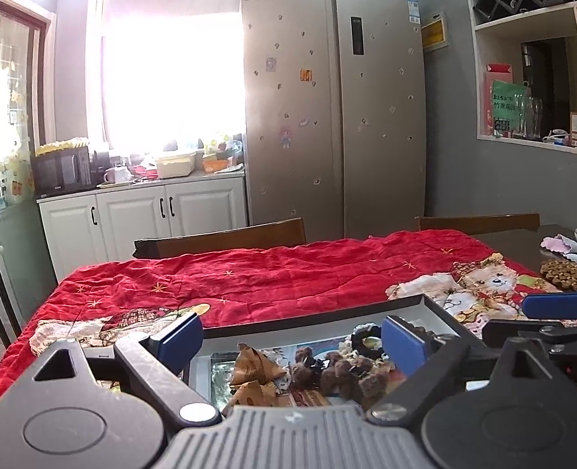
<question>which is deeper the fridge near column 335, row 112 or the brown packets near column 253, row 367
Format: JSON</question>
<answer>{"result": "fridge"}</answer>
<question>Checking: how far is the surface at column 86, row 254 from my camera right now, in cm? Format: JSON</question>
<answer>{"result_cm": 178.6}</answer>
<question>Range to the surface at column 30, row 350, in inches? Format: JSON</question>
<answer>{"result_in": 13.5}</answer>
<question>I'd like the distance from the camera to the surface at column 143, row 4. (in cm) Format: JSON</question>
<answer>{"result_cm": 177.4}</answer>
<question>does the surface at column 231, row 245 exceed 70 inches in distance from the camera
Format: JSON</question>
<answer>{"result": false}</answer>
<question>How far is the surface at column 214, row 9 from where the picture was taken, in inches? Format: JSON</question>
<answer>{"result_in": 73.5}</answer>
